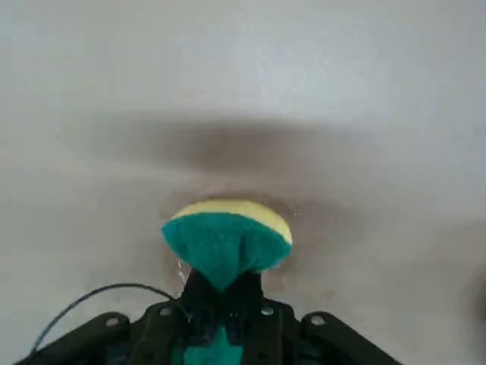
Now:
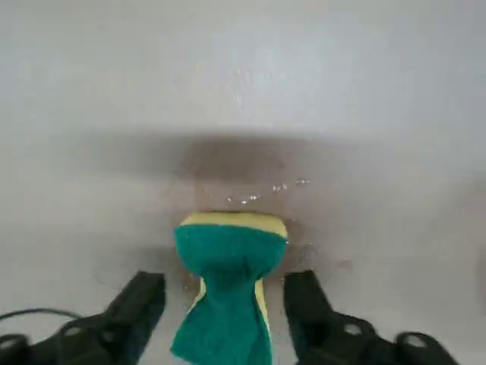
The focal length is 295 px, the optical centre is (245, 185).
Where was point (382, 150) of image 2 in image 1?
[374, 189]
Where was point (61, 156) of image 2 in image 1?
[64, 171]
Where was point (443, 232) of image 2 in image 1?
[427, 269]
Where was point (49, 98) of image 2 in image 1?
[56, 116]
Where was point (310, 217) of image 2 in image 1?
[301, 247]
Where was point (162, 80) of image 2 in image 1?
[166, 107]
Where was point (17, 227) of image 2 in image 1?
[19, 234]
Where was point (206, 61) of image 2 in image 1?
[209, 92]
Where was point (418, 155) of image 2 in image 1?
[409, 196]
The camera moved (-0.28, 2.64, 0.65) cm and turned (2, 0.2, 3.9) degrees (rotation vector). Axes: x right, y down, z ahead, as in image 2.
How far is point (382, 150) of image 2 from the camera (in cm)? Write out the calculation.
Same point in image 1: (374, 189)
Lens distortion: small
Corrected for the turn = (374, 189) rotated by (-2, -0.2, -3.9) degrees = (373, 191)
Disparity in y = 191 - 150 = 41 px
Pixels from centre = 191 - 185 = 6 px
Depth = (focal length * move down - pixels from centre * move ahead) / disparity = (295 * 2.64 - 6 * 0.65) / 41 = (778.8 - 3.9) / 41 = 774.9 / 41 = 18.9 cm
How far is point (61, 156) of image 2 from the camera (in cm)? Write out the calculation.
Same point in image 1: (64, 171)
Lens distortion: small
Corrected for the turn = (64, 171) rotated by (-2, -0.2, -3.9) degrees = (62, 194)
Disparity in y = 194 - 156 = 38 px
Pixels from centre = 194 - 185 = 9 px
Depth = (focal length * move down - pixels from centre * move ahead) / disparity = (295 * 2.64 - 9 * 0.65) / 38 = (778.8 - 5.85) / 38 = 772.95 / 38 = 20.3 cm
